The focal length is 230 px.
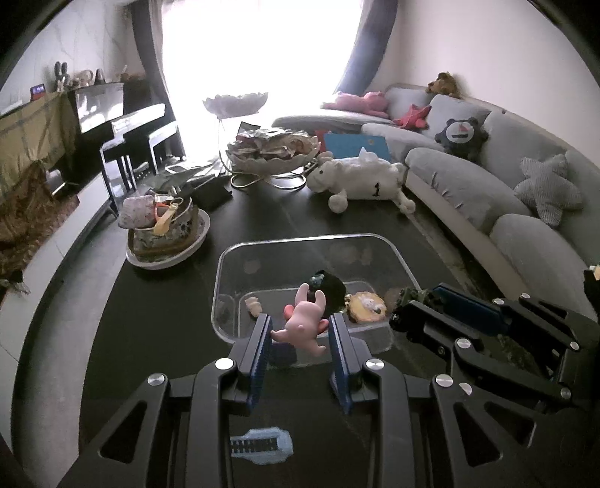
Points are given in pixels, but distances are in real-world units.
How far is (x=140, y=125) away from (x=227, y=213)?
1.757 meters

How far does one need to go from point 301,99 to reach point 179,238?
2530mm

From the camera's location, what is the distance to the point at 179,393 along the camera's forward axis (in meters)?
0.063

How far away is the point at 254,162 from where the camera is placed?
542 millimetres

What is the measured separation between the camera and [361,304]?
1.084ft

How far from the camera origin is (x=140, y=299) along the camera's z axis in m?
0.340

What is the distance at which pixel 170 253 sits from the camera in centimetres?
40.9

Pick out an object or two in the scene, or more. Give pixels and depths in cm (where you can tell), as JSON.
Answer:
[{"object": "dark table", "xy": [157, 319], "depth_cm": 31.5}, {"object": "shell", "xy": [255, 305], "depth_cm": 32.3}, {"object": "yellow disc", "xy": [369, 306], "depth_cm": 32.6}, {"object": "clear bin", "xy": [311, 240]}, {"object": "sofa", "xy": [487, 188], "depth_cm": 72.2}, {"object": "white plush sheep", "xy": [359, 178], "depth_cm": 55.6}]

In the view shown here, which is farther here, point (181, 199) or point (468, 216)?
point (468, 216)

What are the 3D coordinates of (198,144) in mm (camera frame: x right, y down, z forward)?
(-1229, -1399, 2330)

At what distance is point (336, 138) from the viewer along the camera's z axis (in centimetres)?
66.4

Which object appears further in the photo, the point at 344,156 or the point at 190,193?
the point at 344,156

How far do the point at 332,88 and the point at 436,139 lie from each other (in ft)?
4.974

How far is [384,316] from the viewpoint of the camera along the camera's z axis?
32.0 cm

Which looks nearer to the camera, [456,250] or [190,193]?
[190,193]

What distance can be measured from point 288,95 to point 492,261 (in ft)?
8.276

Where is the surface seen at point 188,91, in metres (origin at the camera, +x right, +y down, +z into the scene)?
(-1.251, -1.901, 1.845)

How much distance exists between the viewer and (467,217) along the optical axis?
31.51 inches
